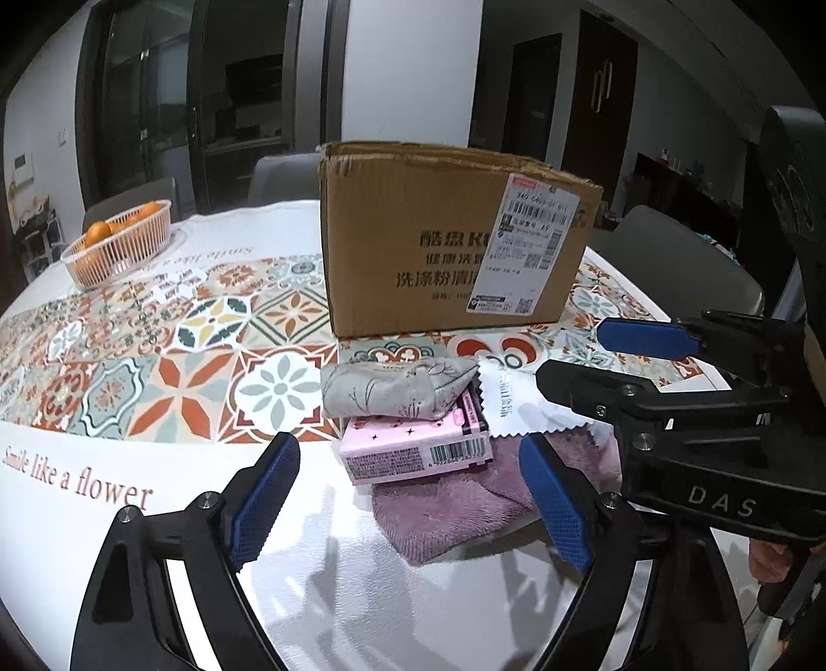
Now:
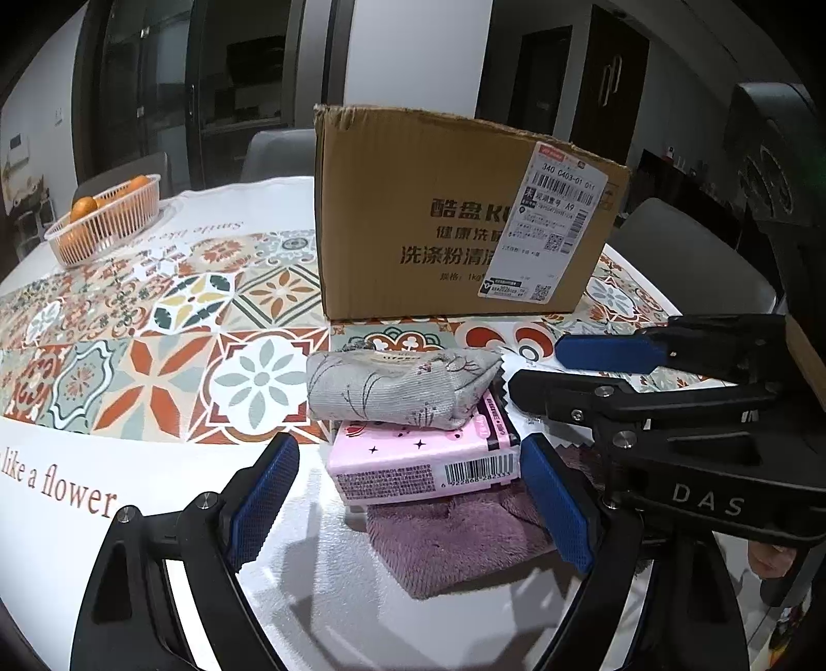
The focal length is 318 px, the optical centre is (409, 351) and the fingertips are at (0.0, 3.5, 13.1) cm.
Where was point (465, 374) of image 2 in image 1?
[443, 377]
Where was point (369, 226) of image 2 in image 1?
[368, 258]
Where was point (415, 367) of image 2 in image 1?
[404, 372]
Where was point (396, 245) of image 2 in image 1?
[392, 272]
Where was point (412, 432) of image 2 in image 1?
[404, 423]
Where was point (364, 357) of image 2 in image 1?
[367, 368]
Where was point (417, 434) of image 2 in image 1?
[408, 424]
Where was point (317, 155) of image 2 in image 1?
[322, 199]
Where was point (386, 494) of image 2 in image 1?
[386, 473]
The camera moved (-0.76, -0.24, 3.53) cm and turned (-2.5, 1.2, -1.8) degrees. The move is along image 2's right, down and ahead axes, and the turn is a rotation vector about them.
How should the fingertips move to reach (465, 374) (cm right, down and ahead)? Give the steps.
In image 1: (443, 377)
Lens distortion: small
Corrected for the turn = (443, 377) rotated by (2.5, -1.2, 1.8) degrees = (436, 364)
Parallax in x = 436 − 465 = -29 px
Pixels from centre = 436 − 409 = 27 px
Depth = (focal length × move right − pixels from centre × move ahead) ÷ parallax = (318 × (-0.76) − 27 × 3.53) ÷ (-29) = (-241.68 − 95.31) ÷ (-29) = -336.99 ÷ (-29) = 11.6 cm
Right of the camera = (x − centre x) × depth ÷ focal length = (465 − 409) × 11.6 ÷ 318 = 2.0 cm
Down from the camera = (y − centre y) × depth ÷ focal length = (374 − 351) × 11.6 ÷ 318 = 0.8 cm
Offset = (right, down, depth) − fingertips = (2.0, 0.8, 11.6) − (0.0, 3.5, 13.1) = (2.0, -2.7, -1.5) cm
Between the fingers? no
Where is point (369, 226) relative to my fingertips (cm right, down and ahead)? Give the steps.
In image 1: (368, 258)
Lens distortion: too large to triangulate
Depth ≈ 18.1 cm
Right of the camera ≈ -2.4 cm
Down from the camera ≈ -7.5 cm
Offset = (right, down, depth) − fingertips = (-2.4, -7.5, 18.1) − (0.0, 3.5, 13.1) = (-2.4, -11.0, 5.0) cm
Between the fingers? no
